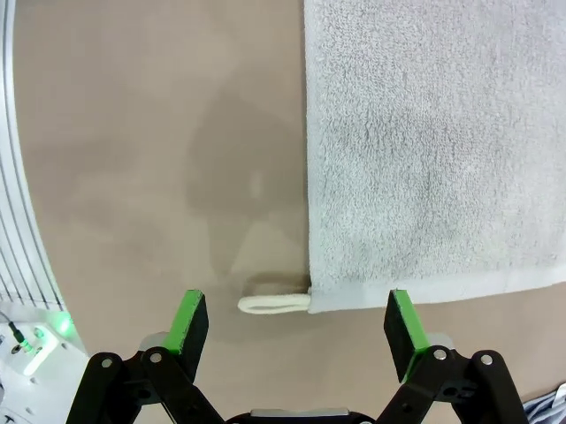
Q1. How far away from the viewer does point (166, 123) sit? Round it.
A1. Around 13 cm

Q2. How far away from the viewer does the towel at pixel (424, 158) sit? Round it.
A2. Around 14 cm

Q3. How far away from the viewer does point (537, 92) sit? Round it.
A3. Around 12 cm

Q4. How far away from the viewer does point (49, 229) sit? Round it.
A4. Around 15 cm

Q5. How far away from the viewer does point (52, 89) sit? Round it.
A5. Around 12 cm

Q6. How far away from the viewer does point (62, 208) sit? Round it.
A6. Around 15 cm

